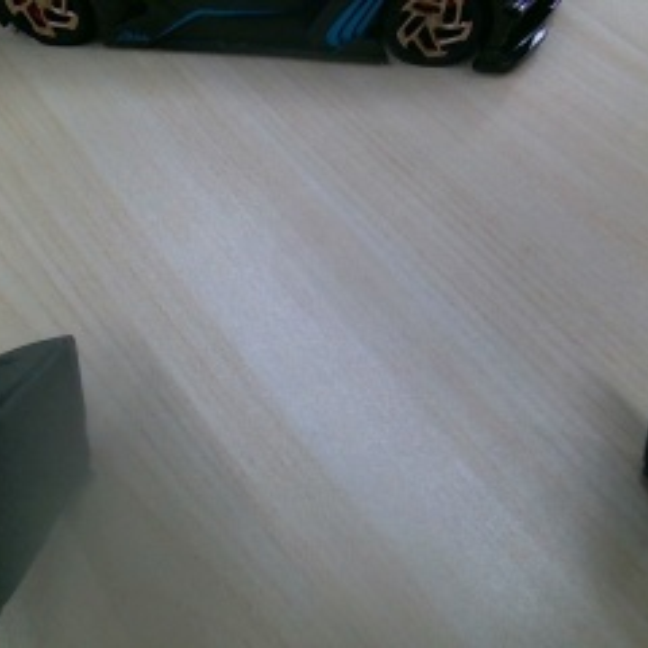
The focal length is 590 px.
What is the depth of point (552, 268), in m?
0.113
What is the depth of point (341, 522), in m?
0.093
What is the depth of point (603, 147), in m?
0.127
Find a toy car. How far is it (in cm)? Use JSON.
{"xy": [433, 33], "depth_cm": 13.1}
